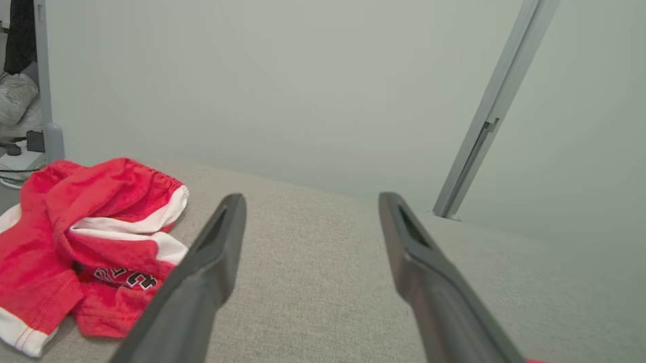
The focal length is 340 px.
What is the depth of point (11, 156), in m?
1.069
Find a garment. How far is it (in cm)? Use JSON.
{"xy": [76, 254], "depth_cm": 24.9}
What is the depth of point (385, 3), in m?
0.677
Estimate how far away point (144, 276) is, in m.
0.259
